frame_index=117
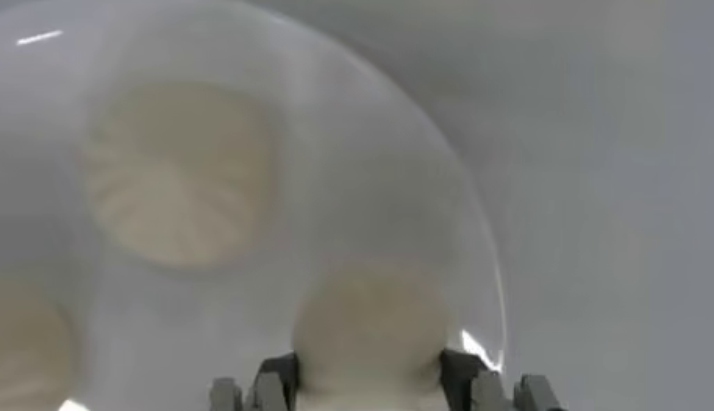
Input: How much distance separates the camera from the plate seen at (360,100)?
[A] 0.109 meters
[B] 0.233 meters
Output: B
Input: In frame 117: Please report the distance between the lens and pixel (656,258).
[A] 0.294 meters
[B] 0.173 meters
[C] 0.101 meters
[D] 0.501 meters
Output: A
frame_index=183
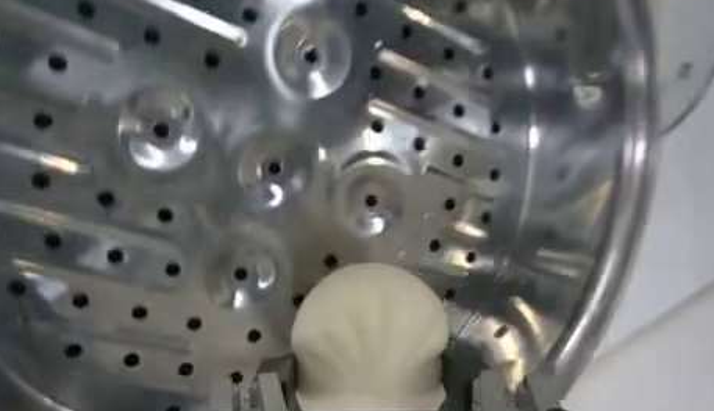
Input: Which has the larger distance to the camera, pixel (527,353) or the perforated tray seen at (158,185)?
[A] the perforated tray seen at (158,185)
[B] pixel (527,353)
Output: B
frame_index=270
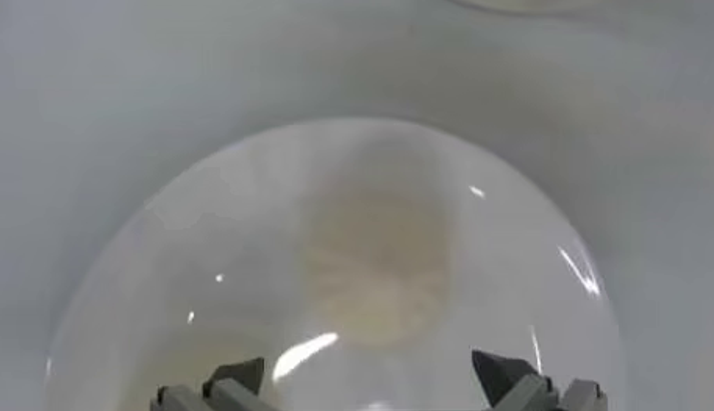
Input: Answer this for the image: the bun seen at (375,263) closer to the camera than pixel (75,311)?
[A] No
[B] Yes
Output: A
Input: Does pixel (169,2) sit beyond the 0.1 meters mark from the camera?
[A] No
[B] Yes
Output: B
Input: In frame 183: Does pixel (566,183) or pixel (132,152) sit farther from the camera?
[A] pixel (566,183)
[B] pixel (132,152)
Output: A
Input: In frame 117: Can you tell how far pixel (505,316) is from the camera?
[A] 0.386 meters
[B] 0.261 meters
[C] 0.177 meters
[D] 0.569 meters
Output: B
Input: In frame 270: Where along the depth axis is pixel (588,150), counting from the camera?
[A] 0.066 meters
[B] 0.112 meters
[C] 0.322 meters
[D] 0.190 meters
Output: C
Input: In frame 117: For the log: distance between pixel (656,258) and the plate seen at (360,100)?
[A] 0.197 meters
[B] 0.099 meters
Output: A
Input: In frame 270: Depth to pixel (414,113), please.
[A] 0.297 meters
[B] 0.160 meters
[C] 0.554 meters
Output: A
